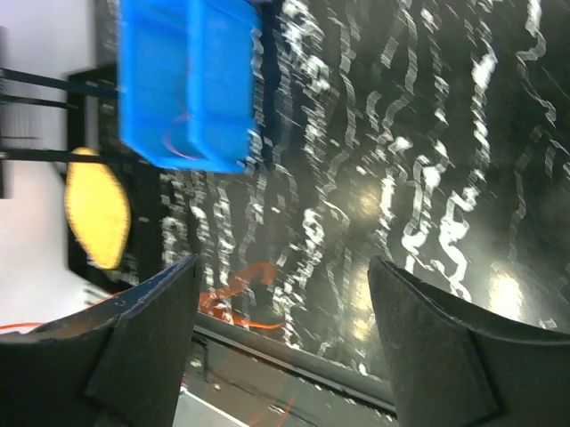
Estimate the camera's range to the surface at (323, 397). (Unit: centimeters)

47.7 cm

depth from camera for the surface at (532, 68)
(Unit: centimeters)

31.3 cm

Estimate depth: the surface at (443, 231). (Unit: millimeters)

370 mm

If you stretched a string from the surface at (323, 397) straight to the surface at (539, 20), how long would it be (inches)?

19.2 in

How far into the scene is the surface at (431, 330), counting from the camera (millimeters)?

85 mm

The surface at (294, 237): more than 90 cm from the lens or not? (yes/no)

No

